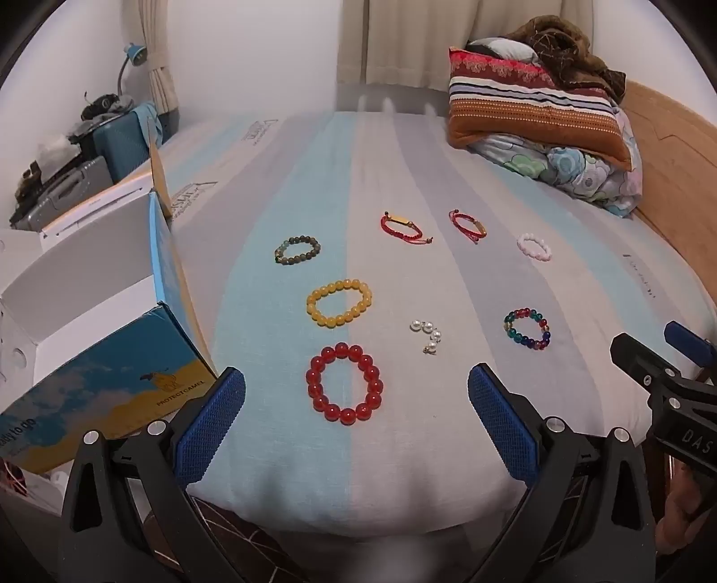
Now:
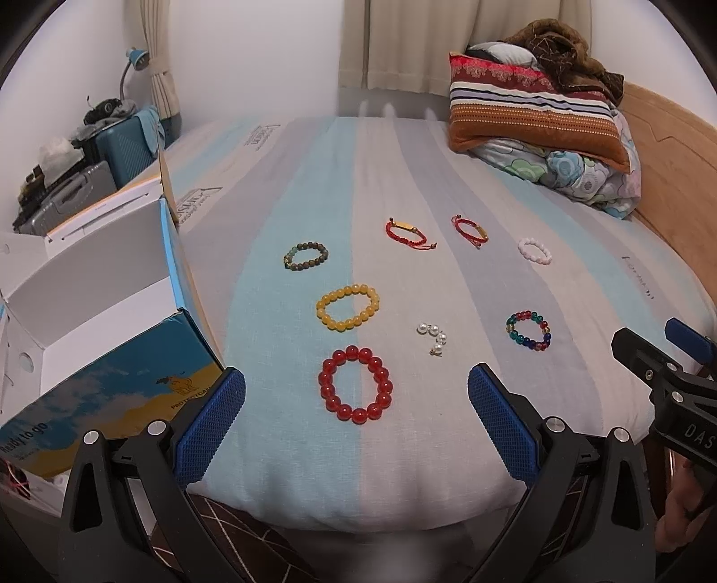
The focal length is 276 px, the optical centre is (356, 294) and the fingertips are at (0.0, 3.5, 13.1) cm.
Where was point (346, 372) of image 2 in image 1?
[336, 370]
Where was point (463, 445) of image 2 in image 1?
[460, 447]
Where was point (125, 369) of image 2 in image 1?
[108, 365]
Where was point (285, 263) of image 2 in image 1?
[276, 257]
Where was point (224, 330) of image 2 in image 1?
[213, 327]
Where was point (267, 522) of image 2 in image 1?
[255, 523]
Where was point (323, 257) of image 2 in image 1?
[315, 251]
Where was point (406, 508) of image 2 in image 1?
[399, 513]
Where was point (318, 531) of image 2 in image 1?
[308, 533]
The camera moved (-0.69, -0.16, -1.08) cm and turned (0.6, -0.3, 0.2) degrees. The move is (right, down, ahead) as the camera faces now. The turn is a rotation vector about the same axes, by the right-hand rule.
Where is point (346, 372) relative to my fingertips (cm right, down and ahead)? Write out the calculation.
Same point in image 1: (336, 370)
Lens distortion: small
Corrected for the turn = (336, 370) rotated by (-0.6, 0.3, -0.2) degrees = (338, 373)
Disparity in x = 338 - 346 = -8 px, too small to triangulate
Estimated depth ~ 26.0 cm
Right of the camera ~ -0.9 cm
Down from the camera ~ 7.5 cm
Offset = (right, down, depth) - fingertips = (-0.9, 7.5, 26.0) - (0.0, 3.5, 13.1) = (-0.9, 4.0, 12.9) cm
Between the fingers? no
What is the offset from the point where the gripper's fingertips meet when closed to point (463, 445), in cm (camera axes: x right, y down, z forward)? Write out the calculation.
Same point in image 1: (460, 447)
Lens distortion: too large to triangulate
Estimated depth ~ 20.6 cm
Right of the camera ~ 9.5 cm
Down from the camera ~ 13.4 cm
Offset = (right, down, depth) - fingertips = (9.5, 13.4, 20.6) - (0.0, 3.5, 13.1) = (9.5, 9.9, 7.5) cm
Between the fingers? no
